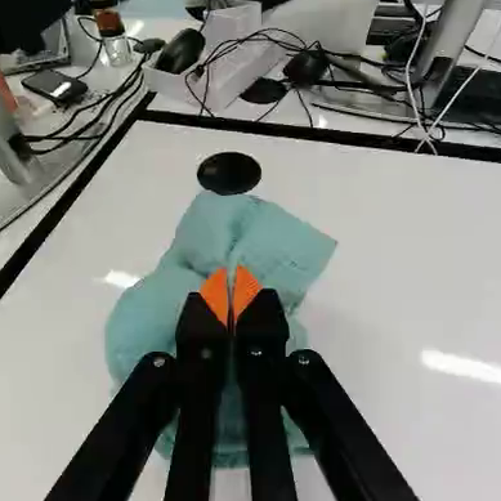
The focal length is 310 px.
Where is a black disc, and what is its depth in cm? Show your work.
Position in the image: (229, 174)
Edge pixels: (196, 173), (260, 173)
Size in pixels = 260 - 196 = 64 px
True size ~ 8.7 cm
Depth = focal length * true size / size in pixels = 310 * 8.7 / 64 = 42.1 cm
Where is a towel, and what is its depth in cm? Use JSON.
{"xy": [287, 245], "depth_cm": 20.9}
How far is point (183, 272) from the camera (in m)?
0.201
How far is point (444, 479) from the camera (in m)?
0.212
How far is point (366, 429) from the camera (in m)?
0.096
